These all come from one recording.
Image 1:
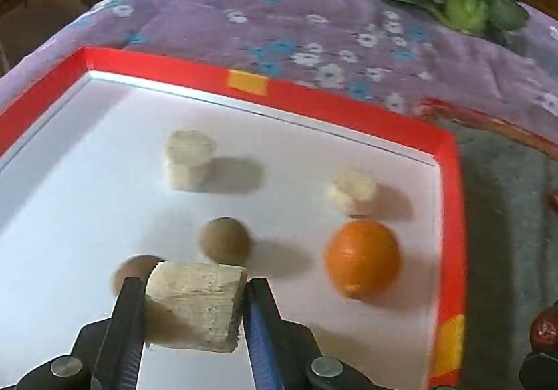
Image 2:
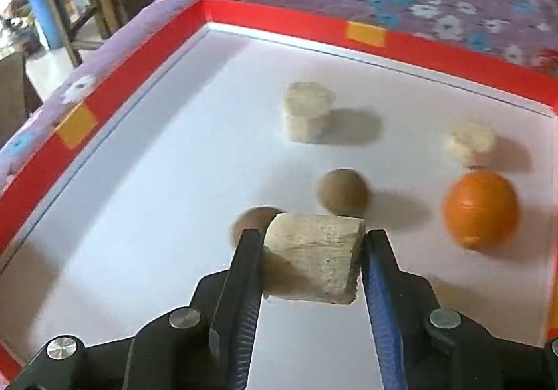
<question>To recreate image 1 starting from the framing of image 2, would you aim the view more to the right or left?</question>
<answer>right</answer>
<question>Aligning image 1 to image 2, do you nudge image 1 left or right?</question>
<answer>right</answer>
